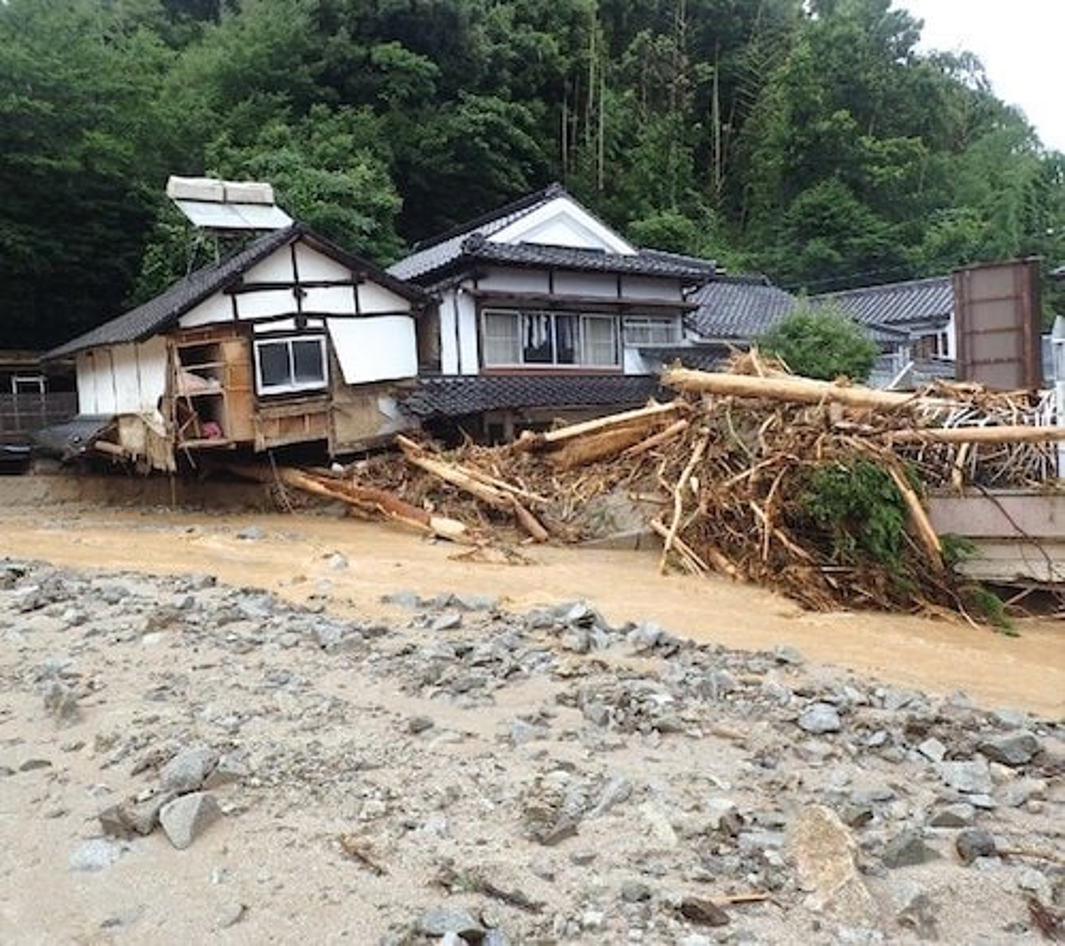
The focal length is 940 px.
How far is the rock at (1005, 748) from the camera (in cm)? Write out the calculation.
Edge pixels: (979, 751), (1037, 738)
Physical span ≈ 31.5 cm
Span in the image = √((1037 - 979)² + (751 - 738)²) = 59 px
Depth = focal length × physical span / span in the image = 940 × 31.5 / 59 = 501.9 cm
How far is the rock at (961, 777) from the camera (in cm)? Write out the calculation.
Edge pixels: (940, 778), (991, 776)
Physical span ≈ 25.2 cm
Span in the image = √((991 - 940)² + (778 - 776)²) = 51 px
Depth = focal length × physical span / span in the image = 940 × 25.2 / 51 = 464.5 cm
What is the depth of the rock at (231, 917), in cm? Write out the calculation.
Edge pixels: (217, 922), (248, 908)
Physical span ≈ 12.7 cm
Span in the image = √((248 - 217)² + (922 - 908)²) = 34 px
Depth = focal length × physical span / span in the image = 940 × 12.7 / 34 = 351.1 cm
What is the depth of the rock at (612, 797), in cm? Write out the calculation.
Edge pixels: (587, 815), (632, 784)
Physical span ≈ 24.6 cm
Span in the image = √((632 - 587)² + (815 - 784)²) = 55 px
Depth = focal length × physical span / span in the image = 940 × 24.6 / 55 = 420.4 cm
